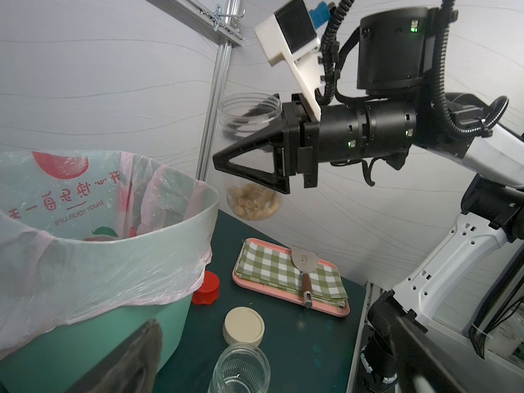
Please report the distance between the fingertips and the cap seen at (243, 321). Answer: around 397 millimeters
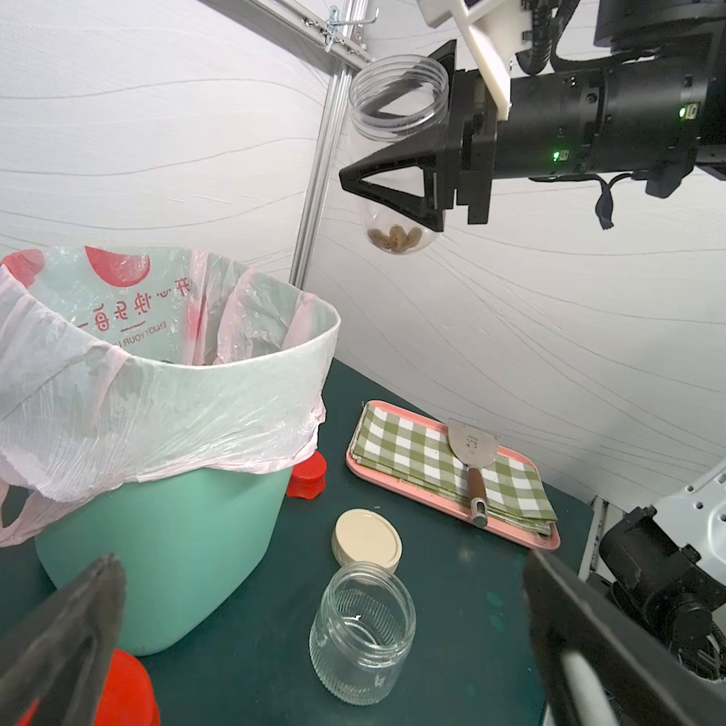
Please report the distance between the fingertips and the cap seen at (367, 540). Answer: around 399 millimeters
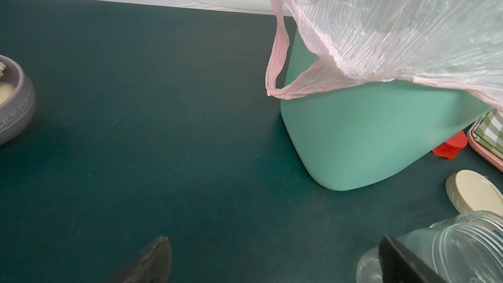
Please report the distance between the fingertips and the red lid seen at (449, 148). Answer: around 408 millimeters
